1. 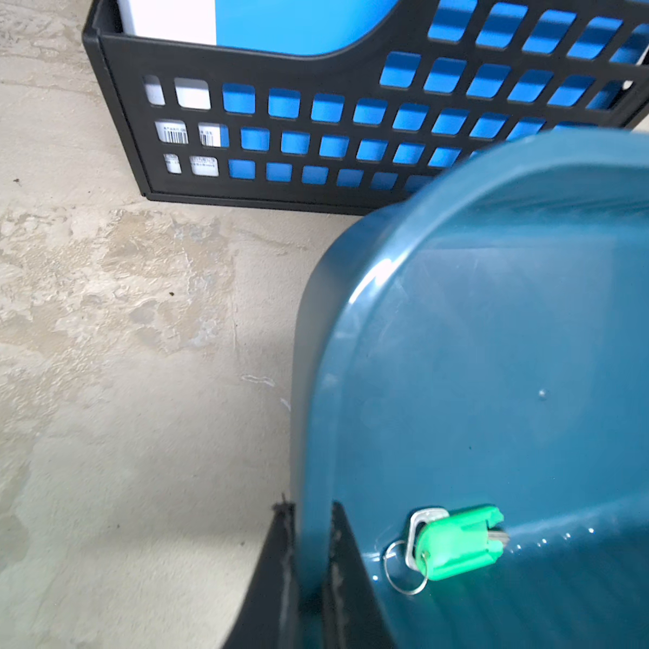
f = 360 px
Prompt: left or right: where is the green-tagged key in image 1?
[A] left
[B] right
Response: [B] right

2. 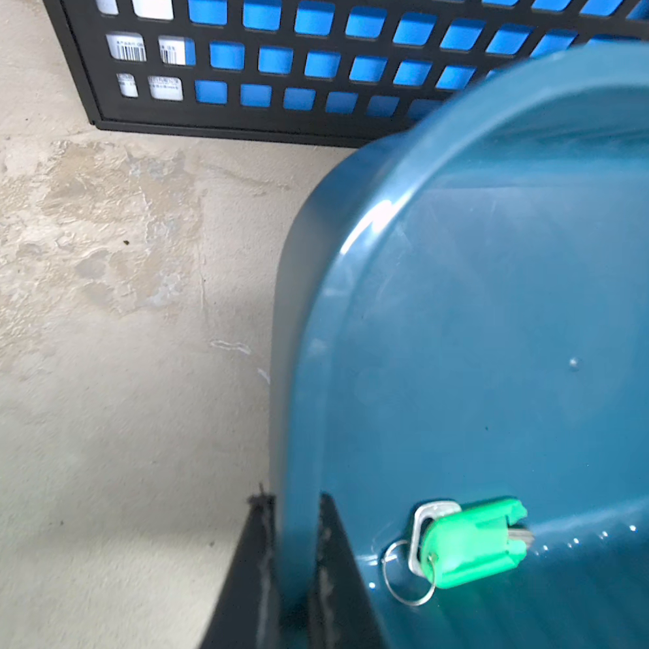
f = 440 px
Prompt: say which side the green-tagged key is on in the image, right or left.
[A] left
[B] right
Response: [B] right

